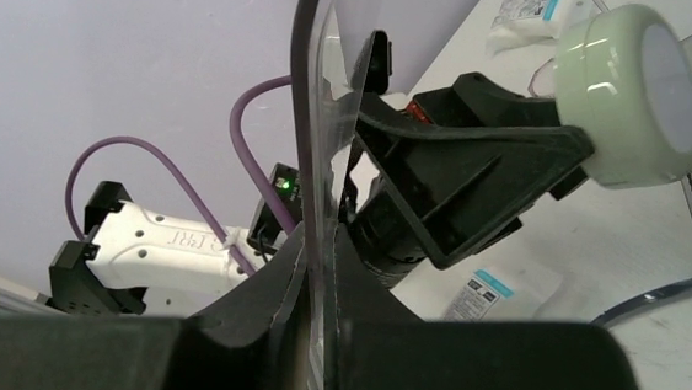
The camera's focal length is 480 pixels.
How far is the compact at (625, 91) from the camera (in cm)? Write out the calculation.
Actual size ≈ 6.9 cm
Edges: (609, 11), (644, 186)
Apparent size = √((644 - 609)² + (186 - 11)²) = 178 px
Depth = focal length · actual size / apparent size = 480 · 6.9 / 178 = 18.6 cm
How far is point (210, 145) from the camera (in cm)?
86.8
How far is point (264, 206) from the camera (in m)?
0.319
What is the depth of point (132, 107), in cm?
80.2
